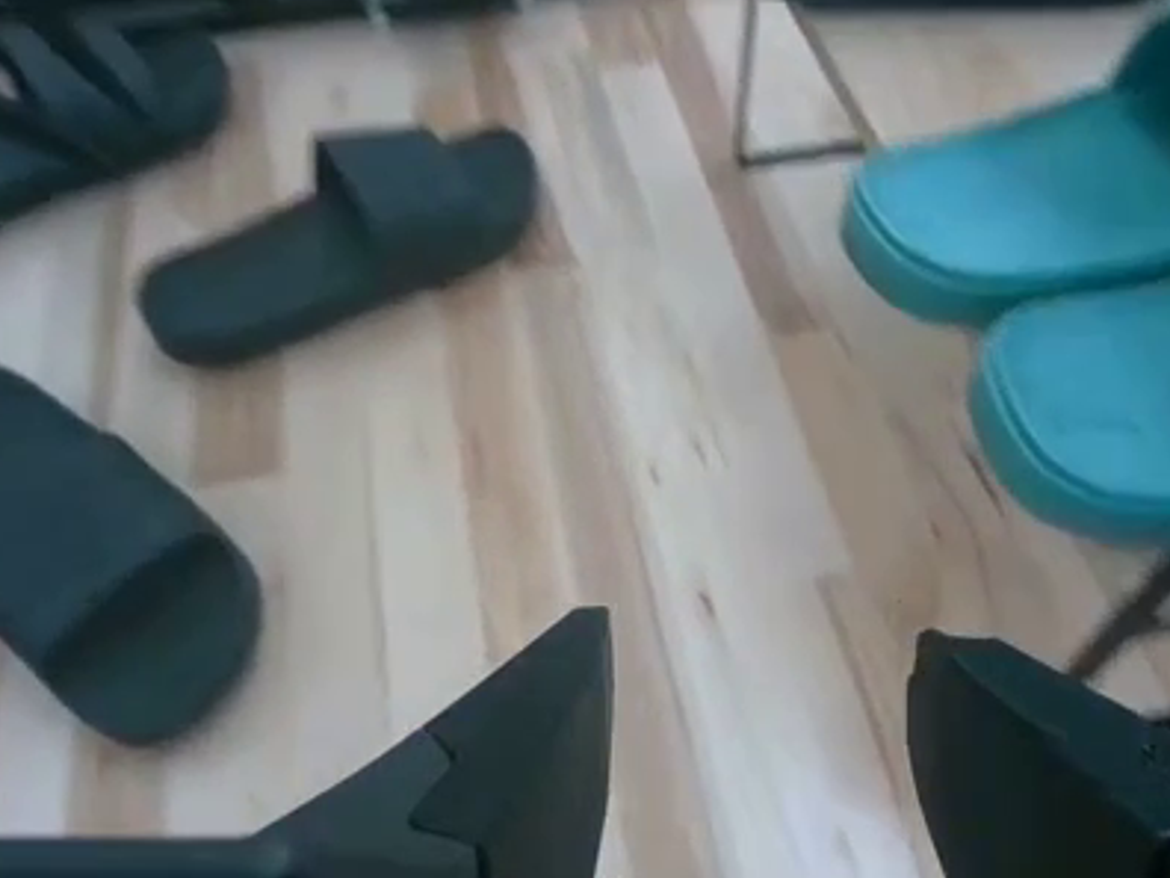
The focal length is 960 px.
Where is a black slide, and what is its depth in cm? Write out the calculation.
Pixel: (418, 211)
Edge pixels: (139, 306), (530, 155)
Size in pixels = sqrt((530 - 139)**2 + (306 - 155)**2) = 419 px
Actual size ~ 23.5 cm
Distance from the camera = focal length * actual size / size in pixels = 960 * 23.5 / 419 = 53.8 cm
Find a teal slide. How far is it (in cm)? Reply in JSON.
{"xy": [1153, 178], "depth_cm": 35.0}
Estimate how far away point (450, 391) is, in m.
0.514
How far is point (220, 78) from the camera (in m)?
0.636
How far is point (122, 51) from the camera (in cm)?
60.3
